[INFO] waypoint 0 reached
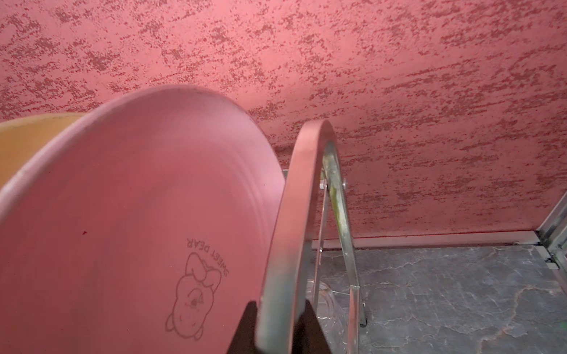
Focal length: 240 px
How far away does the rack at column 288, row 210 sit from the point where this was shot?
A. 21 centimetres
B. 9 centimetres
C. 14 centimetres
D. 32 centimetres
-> B.
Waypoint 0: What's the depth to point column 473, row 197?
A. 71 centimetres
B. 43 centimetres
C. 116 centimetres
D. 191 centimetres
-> B.
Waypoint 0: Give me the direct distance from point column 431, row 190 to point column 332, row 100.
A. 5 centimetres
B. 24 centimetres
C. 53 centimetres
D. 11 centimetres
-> B.
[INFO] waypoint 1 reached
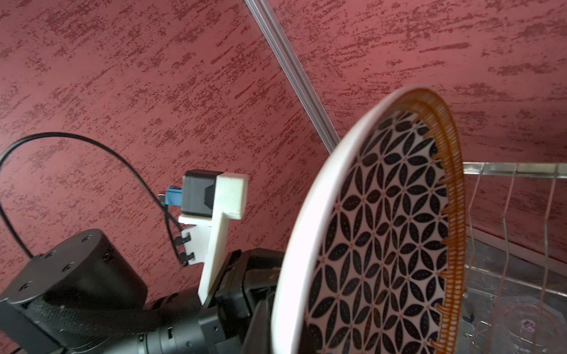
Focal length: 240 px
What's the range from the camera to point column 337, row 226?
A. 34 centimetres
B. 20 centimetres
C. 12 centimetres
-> C.
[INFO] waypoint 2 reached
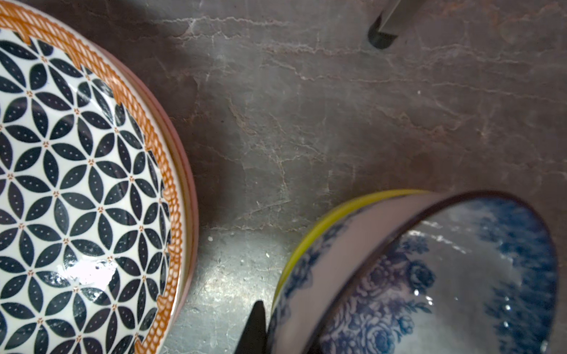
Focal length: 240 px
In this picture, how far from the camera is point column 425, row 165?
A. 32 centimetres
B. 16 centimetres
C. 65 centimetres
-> B.
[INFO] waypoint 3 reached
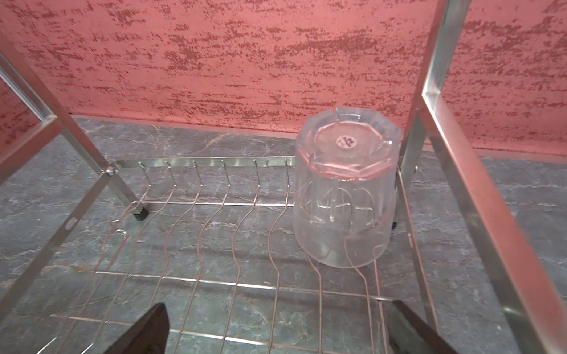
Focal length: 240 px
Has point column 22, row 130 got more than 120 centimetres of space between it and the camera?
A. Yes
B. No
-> B.
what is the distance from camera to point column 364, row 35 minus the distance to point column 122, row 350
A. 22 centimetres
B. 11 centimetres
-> A.
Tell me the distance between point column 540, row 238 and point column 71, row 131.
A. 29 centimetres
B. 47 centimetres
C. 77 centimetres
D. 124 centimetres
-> B.
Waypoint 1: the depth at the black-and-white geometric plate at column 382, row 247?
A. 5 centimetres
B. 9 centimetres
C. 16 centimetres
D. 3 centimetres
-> C.
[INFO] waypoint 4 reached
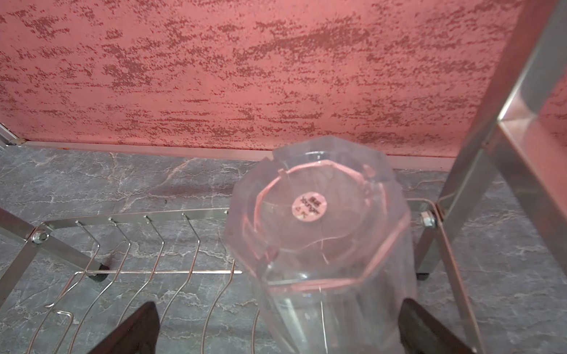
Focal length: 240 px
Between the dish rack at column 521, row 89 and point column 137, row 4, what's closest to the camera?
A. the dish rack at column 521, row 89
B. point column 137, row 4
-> A.
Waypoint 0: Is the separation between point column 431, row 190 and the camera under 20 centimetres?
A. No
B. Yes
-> A.
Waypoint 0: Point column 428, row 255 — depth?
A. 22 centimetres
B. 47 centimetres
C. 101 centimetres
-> B.
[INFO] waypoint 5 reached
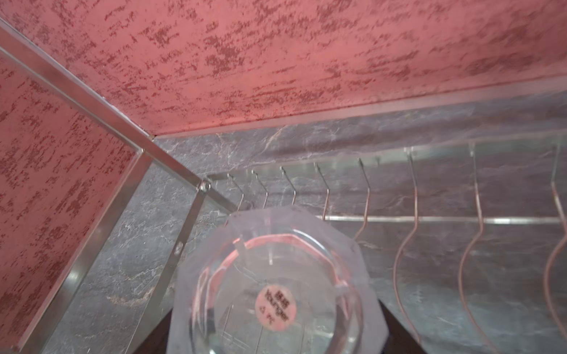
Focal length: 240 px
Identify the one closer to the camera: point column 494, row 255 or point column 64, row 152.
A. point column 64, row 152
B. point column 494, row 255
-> B.
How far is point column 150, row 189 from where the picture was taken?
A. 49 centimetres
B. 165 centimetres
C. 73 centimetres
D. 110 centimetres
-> A.
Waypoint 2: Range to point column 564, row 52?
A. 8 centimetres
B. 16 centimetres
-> B.
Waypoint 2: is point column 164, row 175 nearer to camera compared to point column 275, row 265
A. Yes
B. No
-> A.
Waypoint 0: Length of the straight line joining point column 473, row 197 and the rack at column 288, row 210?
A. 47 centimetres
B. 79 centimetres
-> A.
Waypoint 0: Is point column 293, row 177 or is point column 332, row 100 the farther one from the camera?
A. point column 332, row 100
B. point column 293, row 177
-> A.
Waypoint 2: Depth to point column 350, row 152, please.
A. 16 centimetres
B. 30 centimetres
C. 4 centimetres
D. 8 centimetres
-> A.
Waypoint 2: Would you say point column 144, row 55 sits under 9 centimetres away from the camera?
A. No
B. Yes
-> A.
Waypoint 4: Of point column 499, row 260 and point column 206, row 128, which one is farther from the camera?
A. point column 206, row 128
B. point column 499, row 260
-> A.
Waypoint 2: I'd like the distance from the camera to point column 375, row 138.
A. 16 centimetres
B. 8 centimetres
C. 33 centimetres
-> A.
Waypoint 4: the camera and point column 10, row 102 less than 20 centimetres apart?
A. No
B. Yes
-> A.
